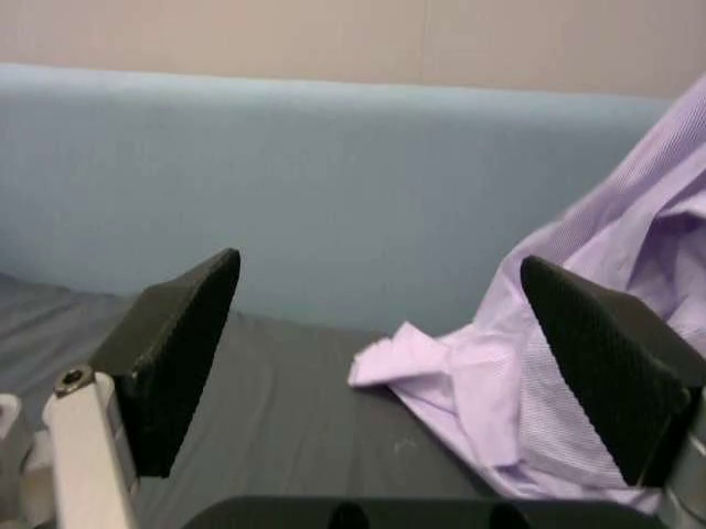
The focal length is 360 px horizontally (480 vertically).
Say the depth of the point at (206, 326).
Roughly 4.0 in
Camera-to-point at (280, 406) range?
Roughly 20.9 in
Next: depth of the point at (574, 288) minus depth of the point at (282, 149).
Roughly -24.4 in
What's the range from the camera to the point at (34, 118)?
Roughly 30.7 in
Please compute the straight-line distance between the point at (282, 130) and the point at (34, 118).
Roughly 21.7 in
